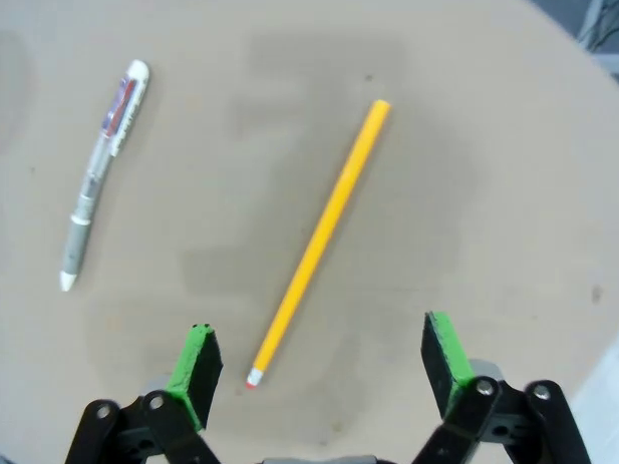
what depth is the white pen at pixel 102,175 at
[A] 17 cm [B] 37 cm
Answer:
[A]
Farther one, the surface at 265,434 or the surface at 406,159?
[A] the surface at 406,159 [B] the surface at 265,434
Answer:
[B]
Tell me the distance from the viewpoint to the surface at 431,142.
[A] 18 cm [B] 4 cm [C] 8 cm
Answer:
[A]
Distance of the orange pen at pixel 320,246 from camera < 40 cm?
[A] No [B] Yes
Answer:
[B]
